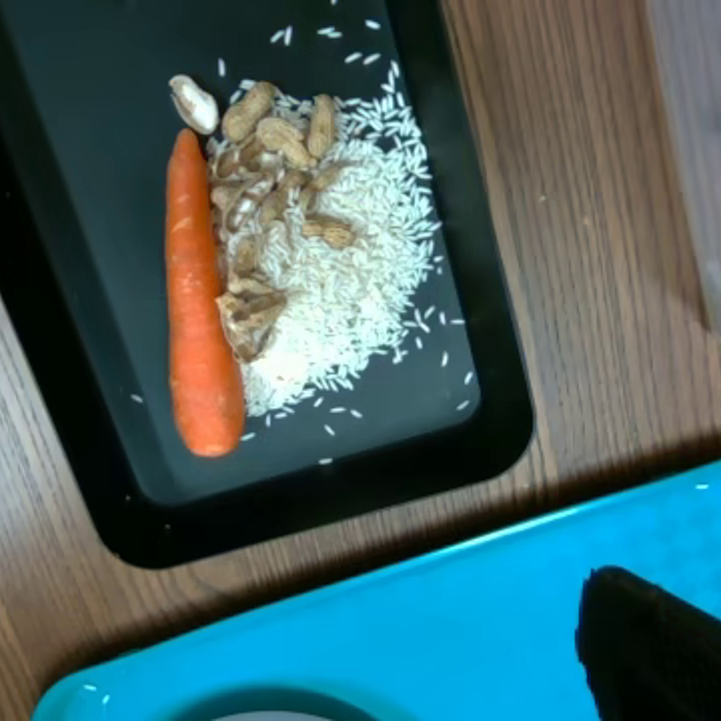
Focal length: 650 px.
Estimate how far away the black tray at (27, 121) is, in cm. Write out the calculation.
Actual size ≈ 19.3 cm
Opposite edges: (1, 290), (476, 165)
Size in the image = √((476 - 1)² + (290 - 165)²) = 491 px
Distance = focal length × actual size / size in the image = 650 × 19.3 / 491 = 25.5 cm
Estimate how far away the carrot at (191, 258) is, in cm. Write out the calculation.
Actual size ≈ 13.2 cm
Opposite edges: (178, 136), (214, 456)
Size in the image = √((214 - 178)² + (456 - 136)²) = 322 px
Distance = focal length × actual size / size in the image = 650 × 13.2 / 322 = 26.6 cm
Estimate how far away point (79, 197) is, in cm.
27.9
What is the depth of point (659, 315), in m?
0.291
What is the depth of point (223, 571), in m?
0.324
